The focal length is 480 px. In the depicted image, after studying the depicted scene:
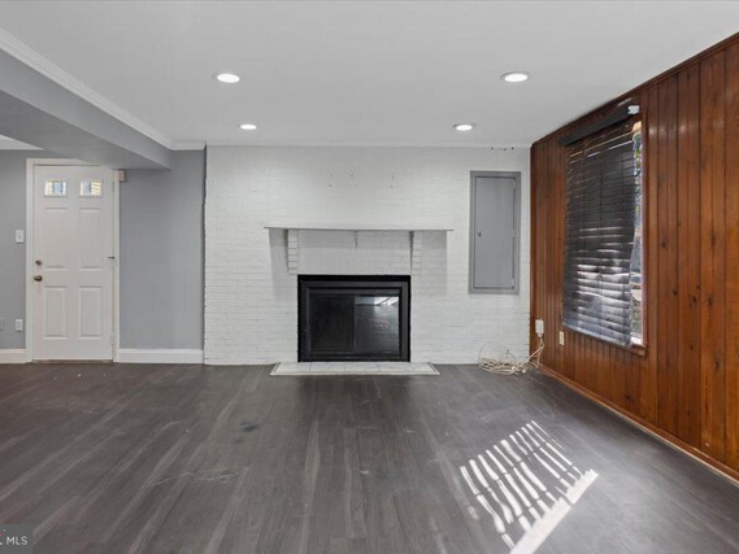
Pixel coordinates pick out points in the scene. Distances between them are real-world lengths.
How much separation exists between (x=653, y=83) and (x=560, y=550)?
283 centimetres

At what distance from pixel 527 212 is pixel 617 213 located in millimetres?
1590

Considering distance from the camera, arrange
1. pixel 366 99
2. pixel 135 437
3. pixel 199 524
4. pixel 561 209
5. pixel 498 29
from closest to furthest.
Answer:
pixel 199 524
pixel 498 29
pixel 135 437
pixel 366 99
pixel 561 209

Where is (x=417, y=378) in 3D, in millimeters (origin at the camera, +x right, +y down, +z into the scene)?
(446, 943, 4492)

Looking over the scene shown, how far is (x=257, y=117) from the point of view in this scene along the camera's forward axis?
13.0ft

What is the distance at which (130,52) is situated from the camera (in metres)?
2.68

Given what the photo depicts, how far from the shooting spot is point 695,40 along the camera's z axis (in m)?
2.57

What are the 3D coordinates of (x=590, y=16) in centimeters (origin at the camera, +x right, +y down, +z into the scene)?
(105, -124, 231)

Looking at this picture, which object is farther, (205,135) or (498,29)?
(205,135)

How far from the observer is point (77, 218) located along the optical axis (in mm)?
4946

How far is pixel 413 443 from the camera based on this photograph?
295 cm

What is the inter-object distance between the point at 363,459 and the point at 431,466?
38 cm

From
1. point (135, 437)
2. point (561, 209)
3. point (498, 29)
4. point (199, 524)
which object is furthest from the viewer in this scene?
point (561, 209)

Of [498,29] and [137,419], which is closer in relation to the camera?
[498,29]

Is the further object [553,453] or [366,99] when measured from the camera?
[366,99]

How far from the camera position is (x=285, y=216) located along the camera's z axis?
16.2 ft

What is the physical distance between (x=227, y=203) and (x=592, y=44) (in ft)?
11.6

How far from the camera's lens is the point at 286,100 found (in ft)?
11.6

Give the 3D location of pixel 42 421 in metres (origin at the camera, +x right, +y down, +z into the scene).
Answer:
(-2.26, 0.99, 3.27)

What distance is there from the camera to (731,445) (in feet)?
8.26

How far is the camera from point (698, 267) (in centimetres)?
275

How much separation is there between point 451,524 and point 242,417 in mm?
1838

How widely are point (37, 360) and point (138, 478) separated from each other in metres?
3.39
